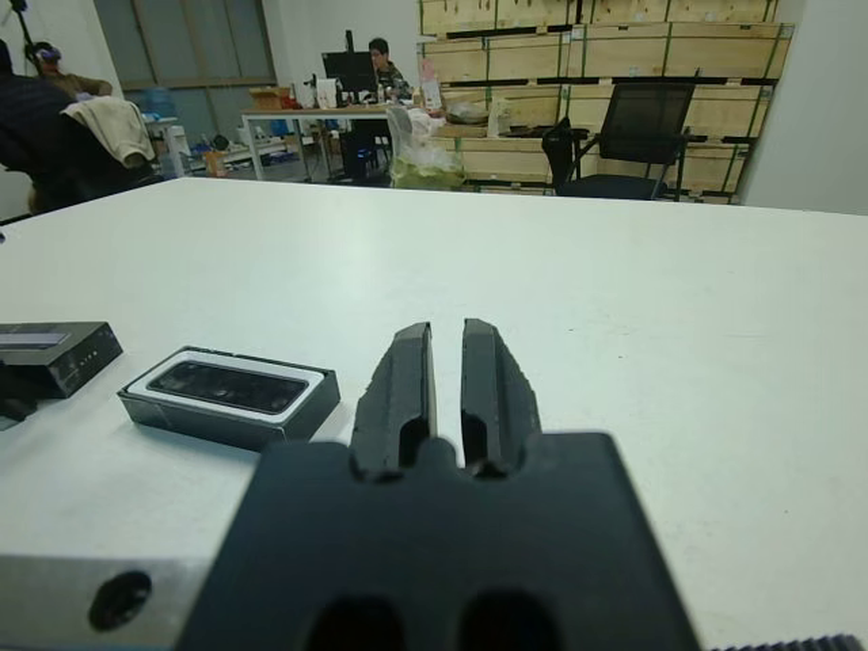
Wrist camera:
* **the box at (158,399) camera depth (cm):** 21
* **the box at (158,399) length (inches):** 4
